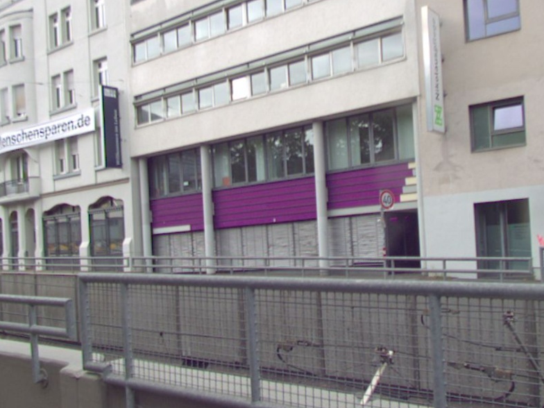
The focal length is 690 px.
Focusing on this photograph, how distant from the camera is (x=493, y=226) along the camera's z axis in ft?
88.6

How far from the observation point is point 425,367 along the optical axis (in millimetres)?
11628

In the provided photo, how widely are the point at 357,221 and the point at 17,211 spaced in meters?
23.0

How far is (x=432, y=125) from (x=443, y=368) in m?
12.9

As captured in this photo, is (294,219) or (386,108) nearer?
(386,108)

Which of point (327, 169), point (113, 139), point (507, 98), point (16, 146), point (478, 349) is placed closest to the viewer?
point (478, 349)

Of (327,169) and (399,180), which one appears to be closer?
(399,180)

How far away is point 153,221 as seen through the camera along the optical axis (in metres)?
34.6

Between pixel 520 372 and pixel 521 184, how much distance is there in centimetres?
1292

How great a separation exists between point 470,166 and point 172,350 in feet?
41.6

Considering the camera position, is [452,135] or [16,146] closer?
[452,135]

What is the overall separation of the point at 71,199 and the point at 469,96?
74.7 ft

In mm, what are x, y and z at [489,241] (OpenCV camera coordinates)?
(7397, 1250, 23711)

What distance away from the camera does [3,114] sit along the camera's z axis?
4130 cm

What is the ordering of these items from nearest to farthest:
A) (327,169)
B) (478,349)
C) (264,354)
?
(478,349) < (264,354) < (327,169)

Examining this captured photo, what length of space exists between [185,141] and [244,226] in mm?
4911

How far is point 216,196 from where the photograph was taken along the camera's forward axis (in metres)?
31.9

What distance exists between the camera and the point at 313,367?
514 inches

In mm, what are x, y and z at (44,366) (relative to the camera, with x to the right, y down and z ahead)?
(-6409, 4449, 19058)

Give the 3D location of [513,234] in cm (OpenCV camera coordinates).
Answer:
(801, 99, 2319)

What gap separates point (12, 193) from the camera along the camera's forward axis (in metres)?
41.6

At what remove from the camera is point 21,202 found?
40.3 meters

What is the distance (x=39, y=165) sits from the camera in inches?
1567
